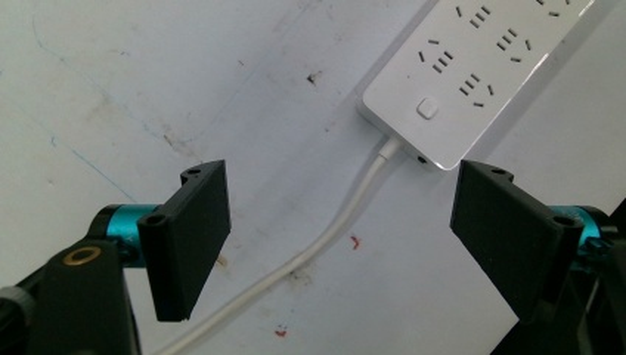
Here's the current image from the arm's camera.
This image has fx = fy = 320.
estimated depth of the square button at (427, 108) ... 9.0 inches
lens-to-spot at pixel (594, 187) distance ... 10.1 inches
real distance the square button at (427, 108) to the spot at pixel (589, 195) ... 6.2 inches
Euclidean the spot at pixel (123, 126)–the spot at pixel (254, 204) ... 4.8 inches
depth of the spot at pixel (50, 68) ... 10.1 inches
est. distance the spot at pixel (455, 305) to the spot at pixel (594, 187) ... 5.8 inches
